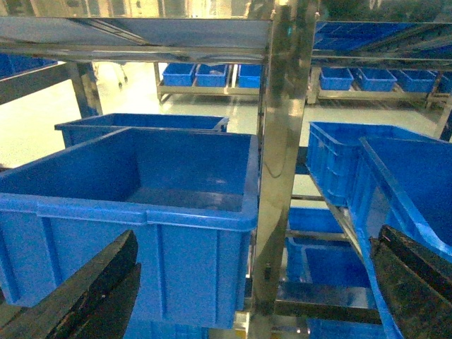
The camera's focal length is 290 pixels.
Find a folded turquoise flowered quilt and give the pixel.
I can't see the folded turquoise flowered quilt here.
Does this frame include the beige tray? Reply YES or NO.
NO.
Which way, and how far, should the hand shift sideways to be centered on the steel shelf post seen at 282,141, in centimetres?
Right: 4.6 cm.
